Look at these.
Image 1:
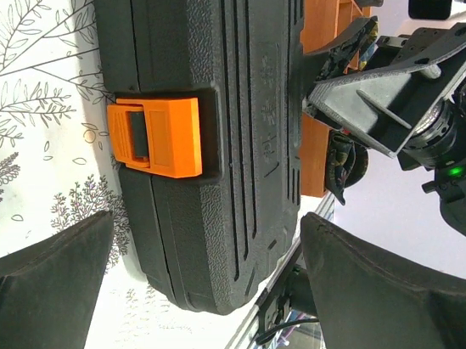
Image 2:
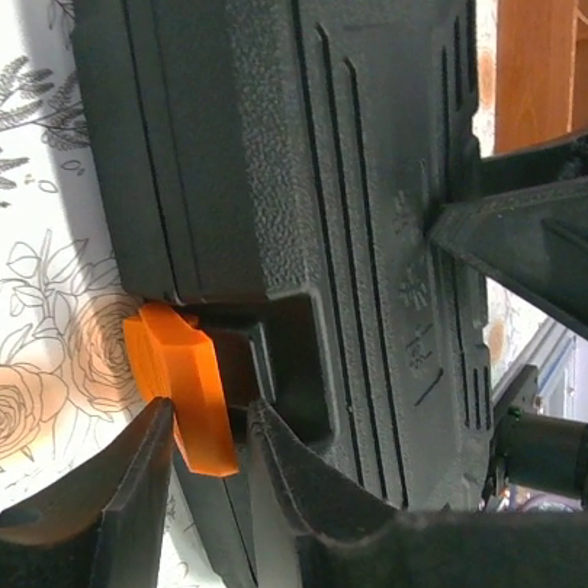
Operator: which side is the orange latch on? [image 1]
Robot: left
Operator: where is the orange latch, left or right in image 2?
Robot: left
